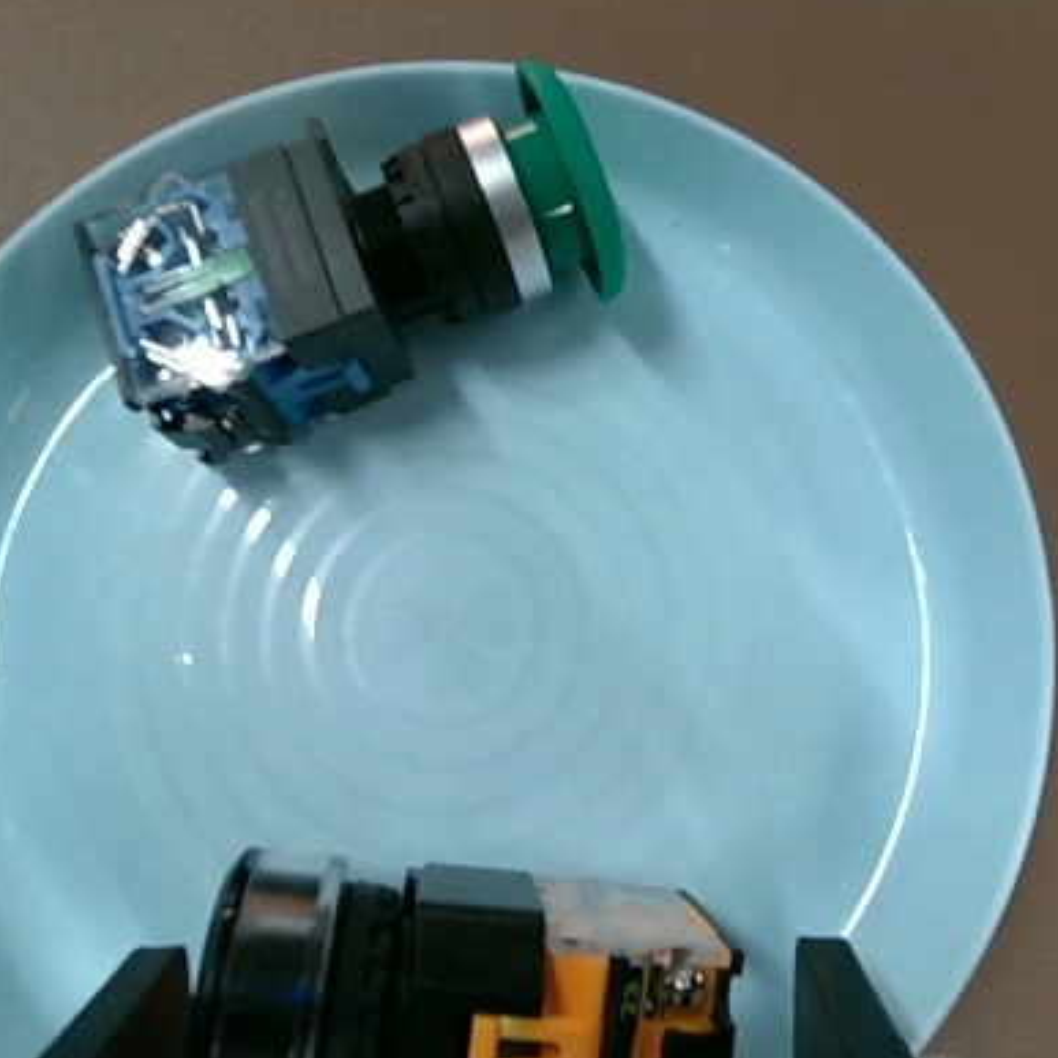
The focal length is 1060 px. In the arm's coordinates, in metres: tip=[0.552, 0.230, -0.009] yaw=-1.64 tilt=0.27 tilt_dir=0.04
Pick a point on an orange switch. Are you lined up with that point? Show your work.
Orange switch: at (485, 1029)
Going straight down, the gripper lands at: (497, 967)
Error right in the picture ≈ 0.003 m
Error up in the picture ≈ 0.000 m
Picture right, in the arm's axes = (cos(yaw), sin(yaw)) = (cos(-1.64), sin(-1.64)) = (-0.069, -0.998)
Picture up, in the arm's axes = (-sin(yaw), cos(yaw)) = (0.998, -0.069)
Move = error right × picture right + error up × picture up = 0.003 × (-0.069, -0.998) + 0.000 × (0.998, -0.069) = (0.000, -0.003) m
New position = tip + move = (0.552, 0.230) + (0.000, -0.003) = (0.552, 0.227) m
Length of the move = √(0.000² + (-0.003)²) = 0.003 m
Lined up (within 0.02 m)? 0.003 < 0.02, so yes
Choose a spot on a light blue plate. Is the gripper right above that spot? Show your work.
Light blue plate: at (501, 638)
Going straight down, the gripper lands at: (497, 967)
Error right in the picture ≈ 0.001 m
Error up in the picture ≈ 0.051 m
Picture right, in the arm's axes = (cos(yaw), sin(yaw)) = (cos(-1.64), sin(-1.64)) = (-0.069, -0.998)
Picture up, in the arm's axes = (-sin(yaw), cos(yaw)) = (0.998, -0.069)
Move = error right × picture right + error up × picture up = 0.001 × (-0.069, -0.998) + 0.051 × (0.998, -0.069) = (0.051, -0.005) m
New position = tip + move = (0.552, 0.230) + (0.051, -0.005) = (0.603, 0.225) m
Length of the move = √(0.051² + (-0.005)²) = 0.051 m
Lined up (within 0.02 m)? 0.051 ≥ 0.02, so no
